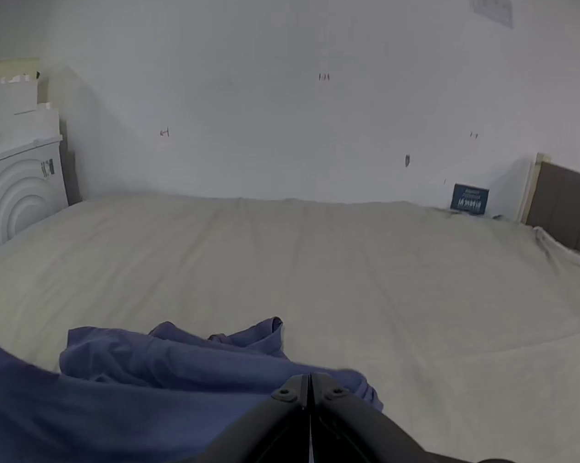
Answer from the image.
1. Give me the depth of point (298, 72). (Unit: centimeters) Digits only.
86.0
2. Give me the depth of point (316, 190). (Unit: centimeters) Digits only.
101.3
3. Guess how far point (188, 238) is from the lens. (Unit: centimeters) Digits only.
60.3
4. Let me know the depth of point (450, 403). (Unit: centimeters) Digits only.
20.7
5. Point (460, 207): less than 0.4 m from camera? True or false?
False
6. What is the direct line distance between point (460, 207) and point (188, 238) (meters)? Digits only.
1.028
